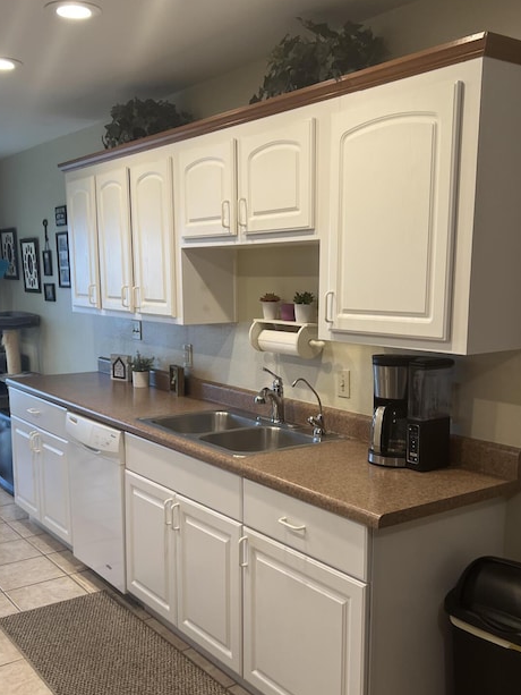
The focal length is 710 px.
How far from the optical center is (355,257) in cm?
232

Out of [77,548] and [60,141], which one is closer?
[77,548]

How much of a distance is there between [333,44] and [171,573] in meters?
2.05

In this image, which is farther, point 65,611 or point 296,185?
point 65,611

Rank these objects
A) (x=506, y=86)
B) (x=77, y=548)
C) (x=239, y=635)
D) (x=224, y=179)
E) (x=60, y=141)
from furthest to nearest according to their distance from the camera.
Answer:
(x=60, y=141)
(x=77, y=548)
(x=224, y=179)
(x=239, y=635)
(x=506, y=86)

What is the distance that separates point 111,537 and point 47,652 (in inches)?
23.1

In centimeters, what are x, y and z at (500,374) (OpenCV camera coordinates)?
(76, 9, 229)

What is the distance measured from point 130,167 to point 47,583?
212 cm

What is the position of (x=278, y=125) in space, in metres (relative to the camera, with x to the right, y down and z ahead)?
(0.06, -0.79, 2.62)

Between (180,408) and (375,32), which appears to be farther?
(180,408)

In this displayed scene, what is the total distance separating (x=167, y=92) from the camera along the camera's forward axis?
12.2 feet

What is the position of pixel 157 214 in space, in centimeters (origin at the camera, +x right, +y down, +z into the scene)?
(-48, -62, 336)

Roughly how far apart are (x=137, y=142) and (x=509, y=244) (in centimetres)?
198

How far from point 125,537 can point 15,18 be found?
2.12m

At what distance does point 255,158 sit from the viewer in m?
2.73

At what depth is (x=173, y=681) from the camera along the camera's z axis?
2.62 m

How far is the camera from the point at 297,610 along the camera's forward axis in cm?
219

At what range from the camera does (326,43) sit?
2529 mm

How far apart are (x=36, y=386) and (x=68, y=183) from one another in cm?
118

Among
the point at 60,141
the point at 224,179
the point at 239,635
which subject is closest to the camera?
the point at 239,635

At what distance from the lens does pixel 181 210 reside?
10.5 ft

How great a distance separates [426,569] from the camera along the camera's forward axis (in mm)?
2070

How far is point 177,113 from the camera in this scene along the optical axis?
3.60 meters
